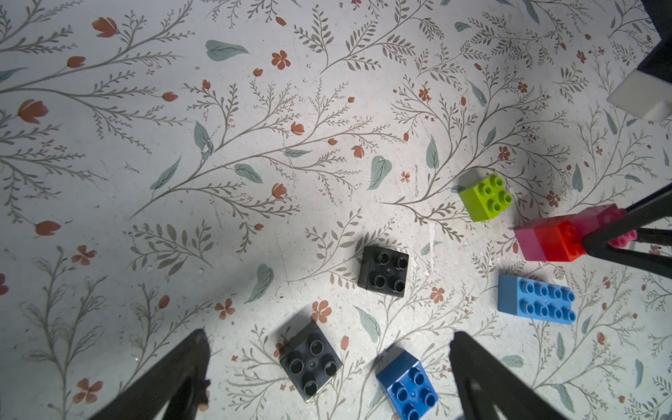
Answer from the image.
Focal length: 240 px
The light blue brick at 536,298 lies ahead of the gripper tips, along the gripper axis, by 9 cm.
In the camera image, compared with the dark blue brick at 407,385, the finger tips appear higher.
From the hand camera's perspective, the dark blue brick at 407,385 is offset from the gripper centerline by 9 cm down.
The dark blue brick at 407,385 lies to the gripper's right.
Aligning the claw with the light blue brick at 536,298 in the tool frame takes 18 cm right and 7 cm down.
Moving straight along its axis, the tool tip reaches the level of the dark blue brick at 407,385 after 4 cm.
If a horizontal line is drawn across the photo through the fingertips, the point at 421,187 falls above it.
